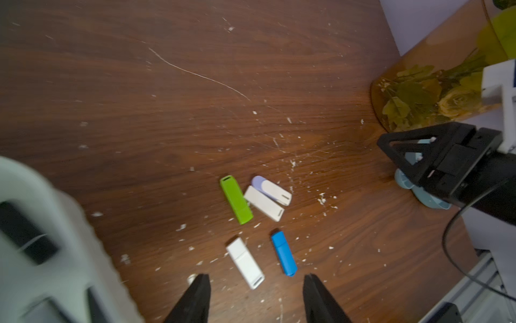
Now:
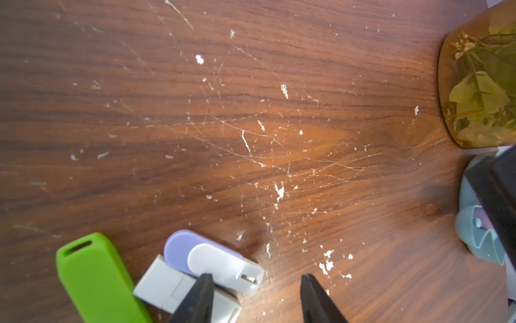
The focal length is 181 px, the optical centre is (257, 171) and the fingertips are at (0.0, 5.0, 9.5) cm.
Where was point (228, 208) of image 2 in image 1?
[272, 170]
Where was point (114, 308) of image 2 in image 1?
[239, 200]
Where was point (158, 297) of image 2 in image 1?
[252, 200]
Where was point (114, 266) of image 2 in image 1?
[237, 186]
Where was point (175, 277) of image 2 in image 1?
[257, 193]
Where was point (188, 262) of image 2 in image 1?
[262, 187]
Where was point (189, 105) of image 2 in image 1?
[253, 129]
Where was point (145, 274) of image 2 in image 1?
[246, 191]
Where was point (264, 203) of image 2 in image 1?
[287, 168]
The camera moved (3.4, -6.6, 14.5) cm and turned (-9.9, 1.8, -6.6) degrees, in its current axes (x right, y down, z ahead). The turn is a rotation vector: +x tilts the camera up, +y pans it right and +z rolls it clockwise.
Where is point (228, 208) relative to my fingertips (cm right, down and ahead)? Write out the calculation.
In image 1: (272, 170)
Lens distortion: small
Without the rotation = (272, 170) rotated by (9.9, -1.8, 6.6) degrees = (268, 140)
Shift in y = 140 - 208 = -68 px
Pixels from centre = 140 - 171 = -31 px
Depth = (focal length × move down - pixels from centre × move ahead) / shift = (181 × (-6.6) - (-31) × 14.5) / (-68) = (-1194.6 - (-449.5)) / (-68) = -745.1 / (-68) = 11.0 cm
Right of the camera = (x - centre x) × depth / focal length = (228 - 257) × 11.0 / 181 = -1.8 cm
Down from the camera = (y - centre y) × depth / focal length = (208 - 171) × 11.0 / 181 = 2.2 cm
Offset = (right, down, depth) - fingertips = (-1.8, 2.2, 11.0) - (0.0, 5.0, 9.5) = (-1.8, -2.8, 1.5) cm
Between the fingers? no
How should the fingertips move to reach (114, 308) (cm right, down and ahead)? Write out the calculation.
In image 1: (239, 200)
Lens distortion: small
Without the rotation = (239, 200) rotated by (9.9, -1.8, 6.6) degrees = (232, 166)
Shift in y = 166 - 308 = -142 px
Pixels from centre = 166 - 171 = -5 px
Depth = (focal length × move down - pixels from centre × move ahead) / shift = (181 × (-6.6) - (-5) × 14.5) / (-142) = (-1194.6 - (-72.5)) / (-142) = -1122.1 / (-142) = 7.9 cm
Right of the camera ≈ -6.3 cm
Down from the camera ≈ 5.6 cm
Offset = (right, down, depth) - fingertips = (-6.3, 5.6, 7.9) - (0.0, 5.0, 9.5) = (-6.3, 0.6, -1.6) cm
Between the fingers? no
